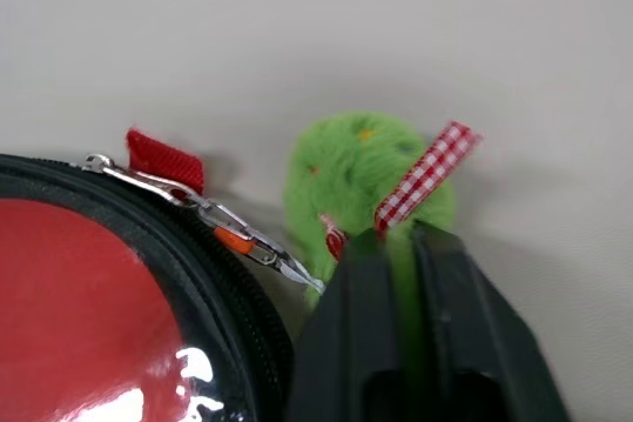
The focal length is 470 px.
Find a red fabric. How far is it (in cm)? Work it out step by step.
Pixel: (154, 158)
Opposite edges: (126, 145), (203, 180)
Apparent size = √((203 - 126)² + (180 - 145)²) = 85 px
Physical size ≈ 2.3 cm
Distance from the camera = focal length × physical size / apparent size = 470 × 2.3 / 85 = 12.7 cm
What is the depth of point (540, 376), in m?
0.063
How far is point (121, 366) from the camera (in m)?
0.107
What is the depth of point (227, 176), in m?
0.125
